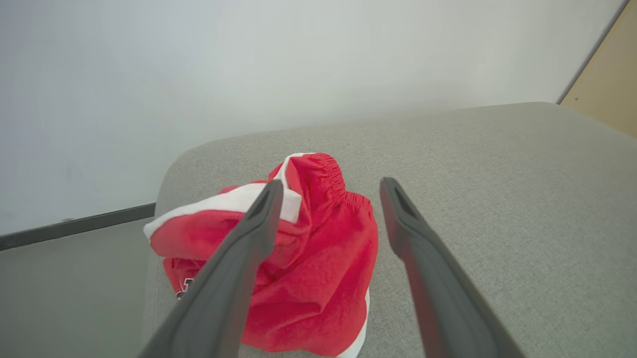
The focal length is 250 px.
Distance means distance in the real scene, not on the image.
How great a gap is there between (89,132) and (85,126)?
17 millimetres

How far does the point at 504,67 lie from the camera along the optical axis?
794mm

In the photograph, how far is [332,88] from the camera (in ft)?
2.08

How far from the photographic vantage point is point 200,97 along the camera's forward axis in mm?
539

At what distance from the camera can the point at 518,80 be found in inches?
34.18

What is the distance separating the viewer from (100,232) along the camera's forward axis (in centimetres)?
56.3

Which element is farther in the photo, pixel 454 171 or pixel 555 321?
pixel 454 171

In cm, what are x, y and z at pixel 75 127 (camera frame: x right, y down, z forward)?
(-50.0, -10.3, 48.8)

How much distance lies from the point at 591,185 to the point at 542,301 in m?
0.22

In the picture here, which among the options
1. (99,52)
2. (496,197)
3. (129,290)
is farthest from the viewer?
(129,290)

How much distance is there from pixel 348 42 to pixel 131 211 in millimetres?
673

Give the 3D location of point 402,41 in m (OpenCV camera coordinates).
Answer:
(0.209, -0.335, 0.603)

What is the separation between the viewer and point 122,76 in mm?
457

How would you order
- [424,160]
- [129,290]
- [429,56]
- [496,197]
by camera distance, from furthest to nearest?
[429,56] → [129,290] → [424,160] → [496,197]

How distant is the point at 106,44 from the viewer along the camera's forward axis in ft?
1.36

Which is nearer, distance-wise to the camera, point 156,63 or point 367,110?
point 156,63

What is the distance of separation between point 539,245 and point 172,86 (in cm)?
63.7

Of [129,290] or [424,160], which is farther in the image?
[129,290]

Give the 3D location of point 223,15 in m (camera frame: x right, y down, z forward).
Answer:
(-0.173, -0.297, 0.446)

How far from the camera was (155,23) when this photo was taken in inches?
16.44

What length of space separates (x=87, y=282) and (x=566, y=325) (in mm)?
734

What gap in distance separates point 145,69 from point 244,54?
7.51 inches

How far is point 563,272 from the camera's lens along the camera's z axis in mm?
212
